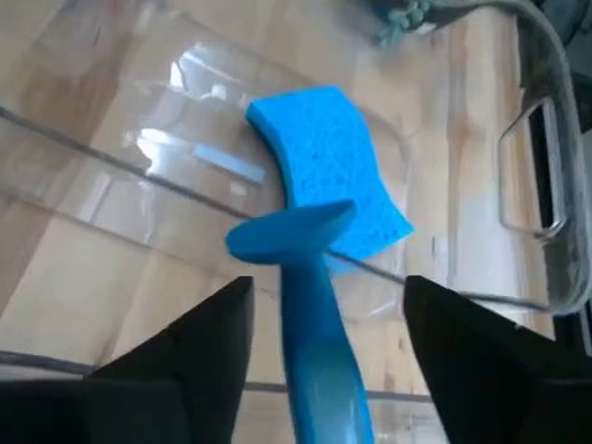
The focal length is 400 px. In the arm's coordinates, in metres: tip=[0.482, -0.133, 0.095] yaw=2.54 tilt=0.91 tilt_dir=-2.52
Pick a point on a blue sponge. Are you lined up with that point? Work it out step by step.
Blue sponge: pixel (327, 167)
Spot straight below the gripper: (236, 348)
Offset right in the picture ≈ 0.038 m
Offset up in the picture ≈ 0.097 m
Picture right, in the arm's axes = (cos(yaw), sin(yaw)) = (cos(2.54), sin(2.54)) = (-0.824, 0.566)
Picture up, in the arm's axes = (-sin(yaw), cos(yaw)) = (-0.566, -0.824)
Move = offset right * picture right + offset up * picture up = 0.038 * (-0.824, 0.566) + 0.097 * (-0.566, -0.824) = (-0.086, -0.058) m
Goal = tip + move = (0.482, -0.133) + (-0.086, -0.058) = (0.396, -0.191) m
Length of the move = sqrt((-0.086)^2 + (-0.058)^2) = 0.104 m
Lined up (within 0.02 m)? 0.104 >= 0.02, so no
